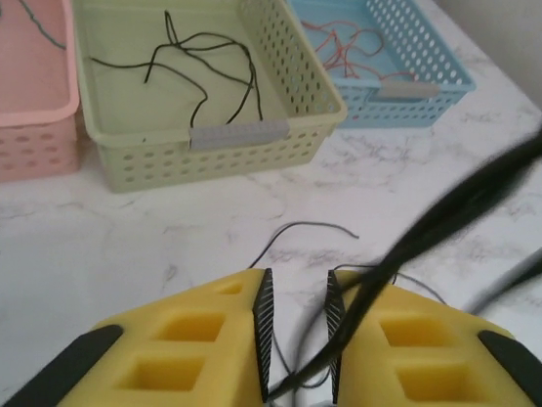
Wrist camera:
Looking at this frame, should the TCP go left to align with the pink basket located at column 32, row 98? yes
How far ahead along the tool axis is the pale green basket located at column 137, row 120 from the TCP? 27.1 cm
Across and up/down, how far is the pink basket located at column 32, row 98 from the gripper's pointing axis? left 24.7 cm; down 3.7 cm
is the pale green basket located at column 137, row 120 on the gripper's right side no
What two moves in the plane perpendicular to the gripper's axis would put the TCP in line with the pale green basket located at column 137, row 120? left 16.1 cm; down 6.3 cm
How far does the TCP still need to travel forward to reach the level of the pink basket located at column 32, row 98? 25.9 cm
